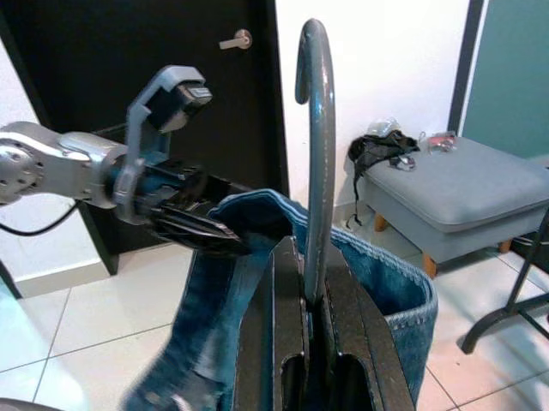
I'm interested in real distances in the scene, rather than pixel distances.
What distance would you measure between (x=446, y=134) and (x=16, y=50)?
53.04 inches

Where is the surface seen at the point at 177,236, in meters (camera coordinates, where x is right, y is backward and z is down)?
(-0.068, -0.245, 0.023)

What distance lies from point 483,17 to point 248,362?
147.3 cm

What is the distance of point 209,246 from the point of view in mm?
232

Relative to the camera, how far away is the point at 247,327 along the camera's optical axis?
2.78 inches

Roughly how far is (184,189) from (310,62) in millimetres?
214

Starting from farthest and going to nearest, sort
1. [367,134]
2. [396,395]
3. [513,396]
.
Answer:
1. [367,134]
2. [513,396]
3. [396,395]

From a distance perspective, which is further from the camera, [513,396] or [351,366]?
[513,396]

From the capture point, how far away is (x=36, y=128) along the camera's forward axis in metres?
0.29

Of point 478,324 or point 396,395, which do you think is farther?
point 478,324

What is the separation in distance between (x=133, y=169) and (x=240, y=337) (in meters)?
0.23

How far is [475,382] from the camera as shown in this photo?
89.5cm

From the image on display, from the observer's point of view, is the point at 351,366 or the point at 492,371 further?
the point at 492,371

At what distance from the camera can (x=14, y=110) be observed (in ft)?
3.16

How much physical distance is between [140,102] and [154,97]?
0.041 ft

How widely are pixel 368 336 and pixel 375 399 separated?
0.42 inches

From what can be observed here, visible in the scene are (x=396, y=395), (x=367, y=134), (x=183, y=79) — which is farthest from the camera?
(x=367, y=134)

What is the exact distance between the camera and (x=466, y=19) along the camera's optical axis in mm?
1166

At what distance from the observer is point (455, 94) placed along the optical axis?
1286 mm

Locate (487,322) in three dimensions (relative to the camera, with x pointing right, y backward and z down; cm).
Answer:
(54.4, -90.0, 30.3)

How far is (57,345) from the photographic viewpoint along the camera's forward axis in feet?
3.37

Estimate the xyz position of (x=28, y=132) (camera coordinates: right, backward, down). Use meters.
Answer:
(-0.198, -0.283, -0.058)

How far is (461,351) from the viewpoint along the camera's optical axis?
92.7 centimetres
